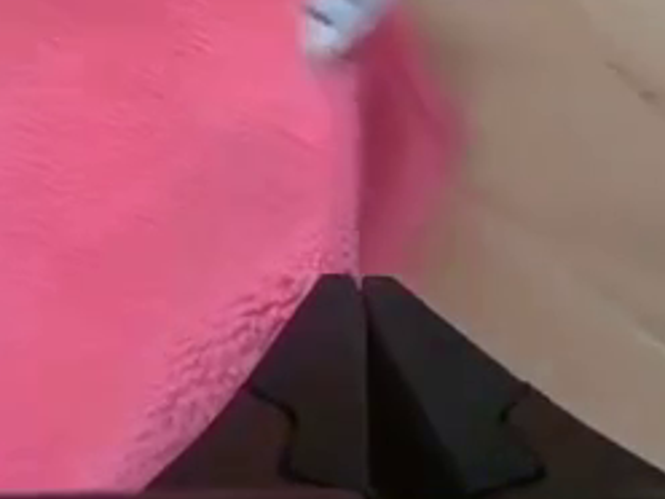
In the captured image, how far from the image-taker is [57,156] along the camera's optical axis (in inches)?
7.66

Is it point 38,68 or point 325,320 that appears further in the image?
point 38,68

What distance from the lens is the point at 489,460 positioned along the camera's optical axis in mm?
66

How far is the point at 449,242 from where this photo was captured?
0.564 feet

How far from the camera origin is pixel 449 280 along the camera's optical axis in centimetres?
17.2

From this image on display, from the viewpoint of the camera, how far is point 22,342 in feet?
0.638

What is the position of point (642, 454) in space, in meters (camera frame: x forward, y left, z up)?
(0.160, -0.054, -0.035)

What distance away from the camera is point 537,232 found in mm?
167

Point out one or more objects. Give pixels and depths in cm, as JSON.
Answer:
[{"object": "small white label", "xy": [349, 1], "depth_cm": 17.6}]

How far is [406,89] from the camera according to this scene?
17.5cm

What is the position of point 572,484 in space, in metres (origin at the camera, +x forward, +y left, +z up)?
(0.063, -0.016, -0.016)

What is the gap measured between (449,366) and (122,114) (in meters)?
0.129

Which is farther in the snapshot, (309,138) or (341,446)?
(309,138)

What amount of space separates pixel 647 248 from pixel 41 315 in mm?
126

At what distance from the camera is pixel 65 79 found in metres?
0.196

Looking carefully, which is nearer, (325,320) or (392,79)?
(325,320)

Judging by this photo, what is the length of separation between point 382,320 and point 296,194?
0.087 m

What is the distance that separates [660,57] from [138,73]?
10.8cm
